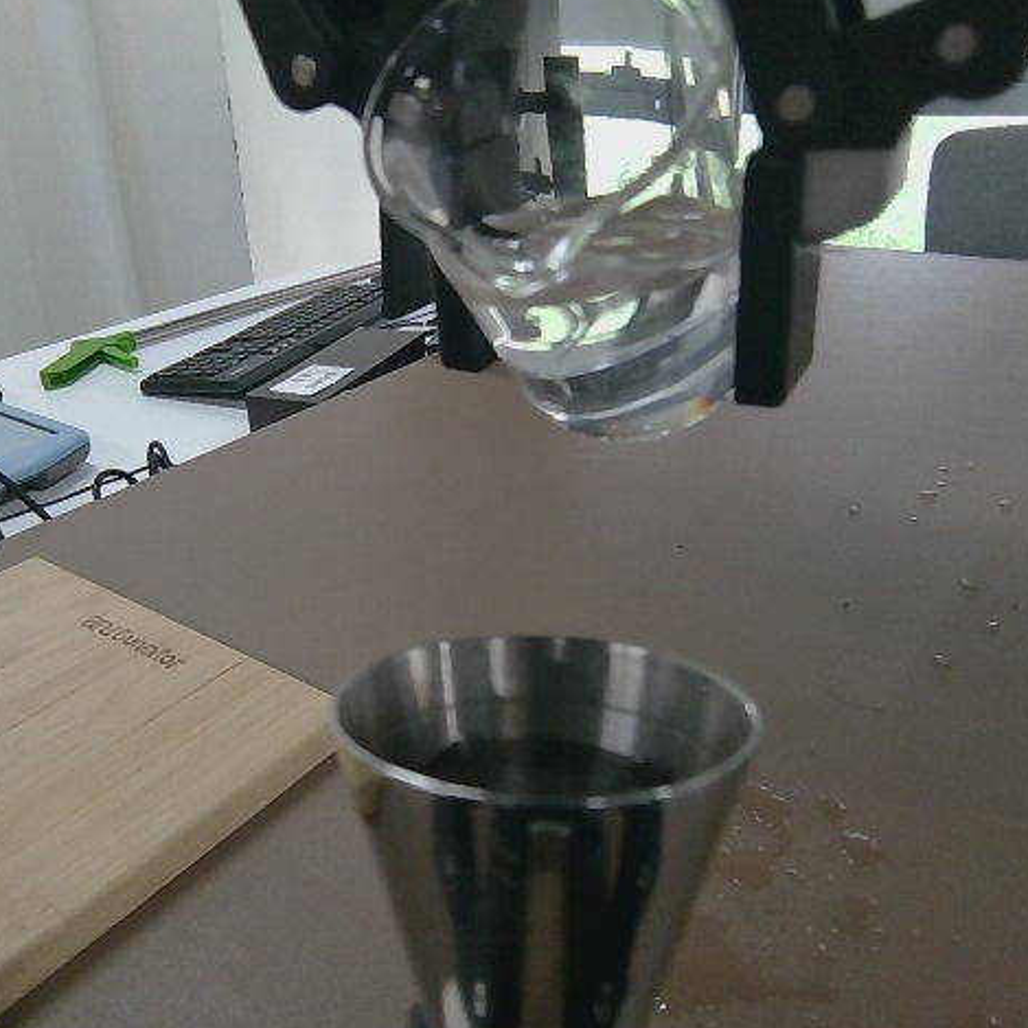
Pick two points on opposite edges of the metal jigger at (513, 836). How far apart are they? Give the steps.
True size ≈ 3.7 cm
Edge pixels: (371, 836), (717, 836)
Apparent size = 717 - 371 = 346 px
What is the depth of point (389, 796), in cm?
10.7
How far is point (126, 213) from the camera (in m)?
2.480
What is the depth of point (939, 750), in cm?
40.7
